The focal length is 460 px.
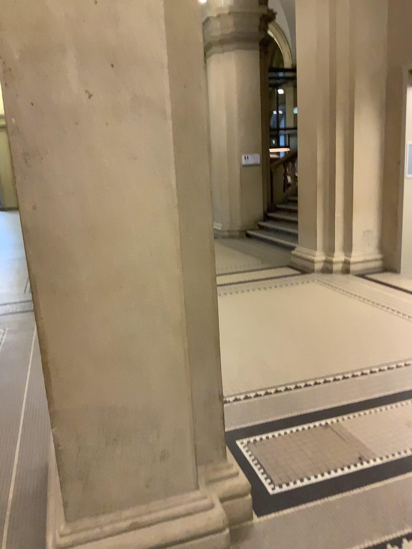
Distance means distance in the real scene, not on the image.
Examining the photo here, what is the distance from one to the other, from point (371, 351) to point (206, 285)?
2529mm

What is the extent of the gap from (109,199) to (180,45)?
2.13 ft

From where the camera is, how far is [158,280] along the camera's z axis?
66.5 inches

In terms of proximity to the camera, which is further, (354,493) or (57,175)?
(354,493)

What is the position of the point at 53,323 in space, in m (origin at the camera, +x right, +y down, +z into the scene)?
(-0.53, 0.20, 1.61)

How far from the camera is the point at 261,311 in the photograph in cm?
497

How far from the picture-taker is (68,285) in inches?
63.1

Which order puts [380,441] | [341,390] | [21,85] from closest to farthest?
[21,85] < [380,441] < [341,390]

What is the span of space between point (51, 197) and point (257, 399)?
218 cm

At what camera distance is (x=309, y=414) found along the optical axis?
2938 millimetres

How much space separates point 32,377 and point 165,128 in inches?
111

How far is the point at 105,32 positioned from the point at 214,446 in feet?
5.69

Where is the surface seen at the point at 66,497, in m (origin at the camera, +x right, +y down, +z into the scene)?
(-0.53, 0.87, 1.74)

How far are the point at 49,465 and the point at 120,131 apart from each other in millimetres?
1312

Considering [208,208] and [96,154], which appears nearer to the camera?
[96,154]

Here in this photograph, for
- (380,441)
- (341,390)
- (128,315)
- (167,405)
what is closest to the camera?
(128,315)

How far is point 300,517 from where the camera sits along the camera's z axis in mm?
2096

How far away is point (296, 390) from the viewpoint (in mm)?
3268

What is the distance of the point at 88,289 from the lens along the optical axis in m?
1.63

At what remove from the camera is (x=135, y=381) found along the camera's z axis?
5.74 ft

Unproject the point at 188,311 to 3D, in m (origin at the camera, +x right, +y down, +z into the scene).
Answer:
(-0.07, 0.17, 1.87)

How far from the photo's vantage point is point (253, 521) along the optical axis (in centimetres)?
207
